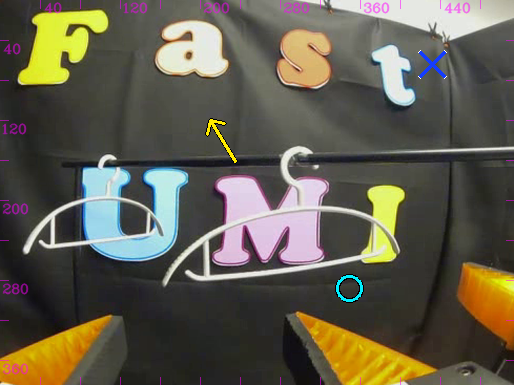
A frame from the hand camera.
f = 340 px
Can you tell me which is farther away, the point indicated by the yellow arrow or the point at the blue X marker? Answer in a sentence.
The point at the blue X marker is the more distant one.
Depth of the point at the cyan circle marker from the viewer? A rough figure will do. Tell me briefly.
Around 106 cm.
